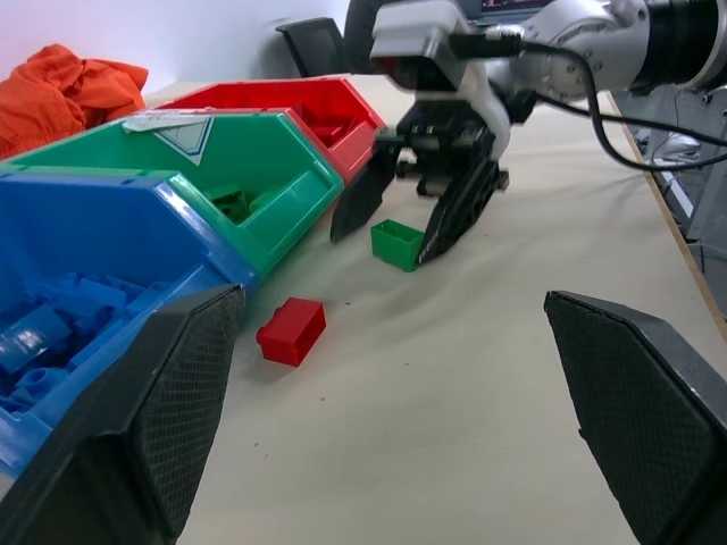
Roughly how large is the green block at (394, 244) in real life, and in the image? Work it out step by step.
Real span ≈ 2.5 cm
Edges: (388, 262), (403, 224)
Span in pixels = sqrt((403 - 388)^2 + (262 - 224)^2) = 41 px
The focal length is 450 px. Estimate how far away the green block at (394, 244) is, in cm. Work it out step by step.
Depth = focal length * real span / span in pixels = 450 * 2.5 / 41 = 27.4 cm
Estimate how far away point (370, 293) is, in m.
0.257
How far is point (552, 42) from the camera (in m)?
0.275
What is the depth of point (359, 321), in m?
0.238
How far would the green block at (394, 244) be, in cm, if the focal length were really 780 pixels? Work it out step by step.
Depth = focal length * real span / span in pixels = 780 * 2.5 / 41 = 47.6 cm
